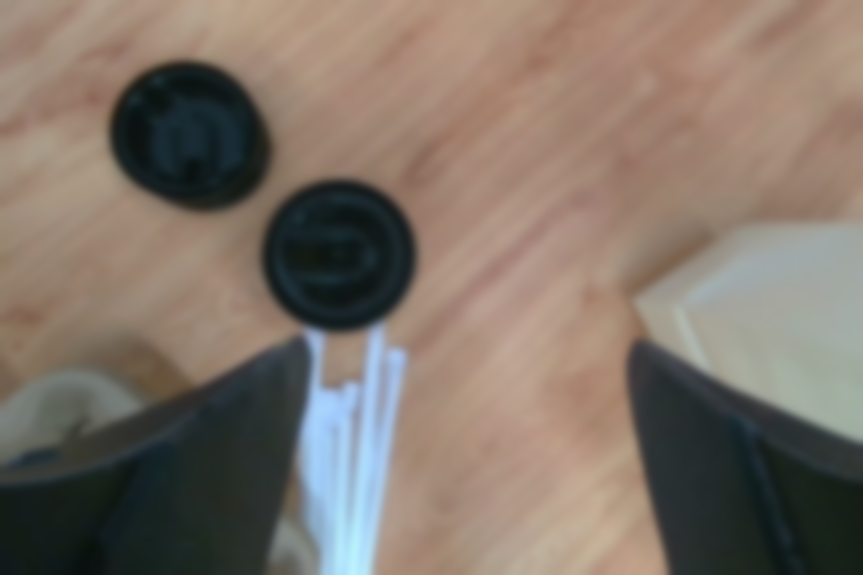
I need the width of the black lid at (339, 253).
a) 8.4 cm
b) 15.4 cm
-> a) 8.4 cm
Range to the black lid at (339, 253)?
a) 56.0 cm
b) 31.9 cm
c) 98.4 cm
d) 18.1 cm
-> b) 31.9 cm
